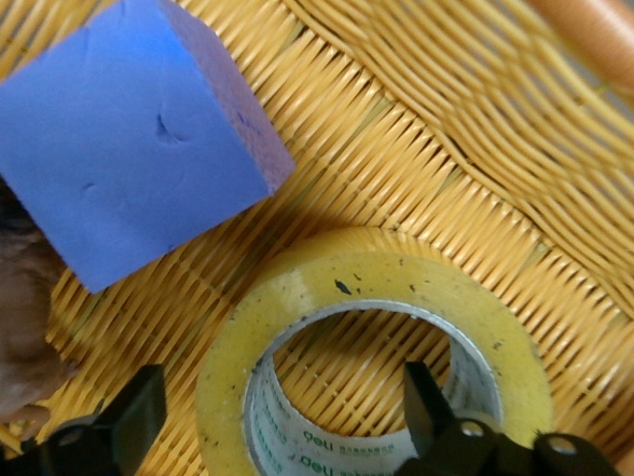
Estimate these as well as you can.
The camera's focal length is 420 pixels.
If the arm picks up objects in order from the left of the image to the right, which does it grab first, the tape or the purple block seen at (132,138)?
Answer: the purple block
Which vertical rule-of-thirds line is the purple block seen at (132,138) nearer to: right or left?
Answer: left
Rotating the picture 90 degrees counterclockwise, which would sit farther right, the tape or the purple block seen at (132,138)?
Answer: the tape
